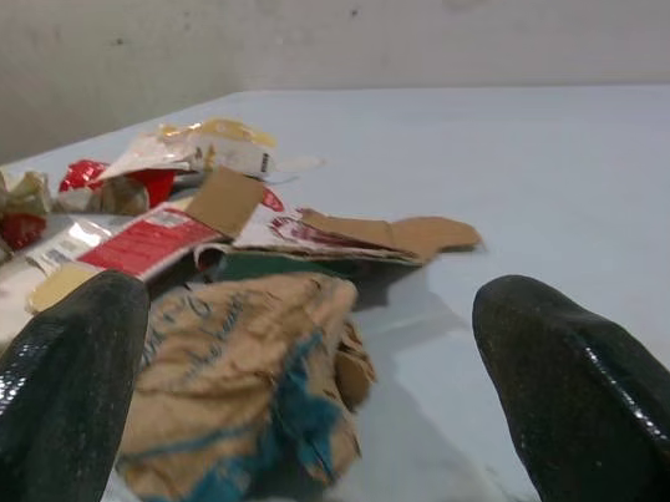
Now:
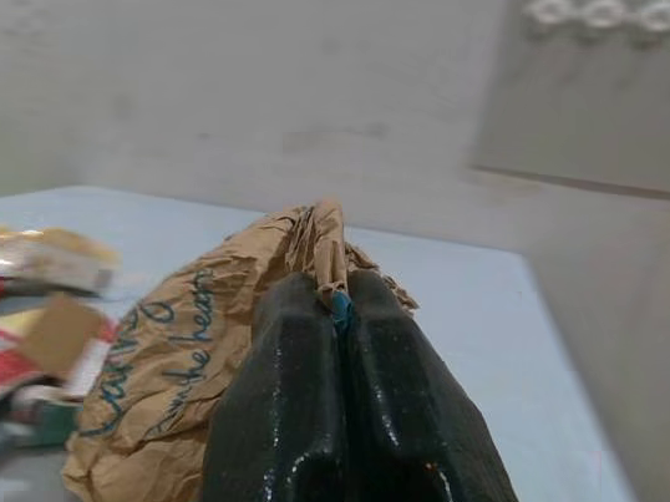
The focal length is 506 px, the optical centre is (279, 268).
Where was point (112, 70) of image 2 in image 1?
out of view
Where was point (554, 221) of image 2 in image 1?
out of view
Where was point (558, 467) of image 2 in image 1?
out of view
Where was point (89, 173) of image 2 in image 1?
[245, 78]
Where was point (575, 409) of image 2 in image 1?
out of view
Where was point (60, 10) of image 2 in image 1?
out of view
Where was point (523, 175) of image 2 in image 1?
out of view
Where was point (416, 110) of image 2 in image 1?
out of view
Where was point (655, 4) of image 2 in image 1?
out of view
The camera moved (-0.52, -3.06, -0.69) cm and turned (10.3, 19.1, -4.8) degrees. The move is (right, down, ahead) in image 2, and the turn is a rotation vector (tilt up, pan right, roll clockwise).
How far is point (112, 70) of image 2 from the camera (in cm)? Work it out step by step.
Same point in image 1: out of view, so can't triangulate
Depth by eye ≈ 88.8 cm
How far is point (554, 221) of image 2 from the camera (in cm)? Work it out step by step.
Same point in image 1: out of view, so can't triangulate
Depth by eye ≈ 82.0 cm
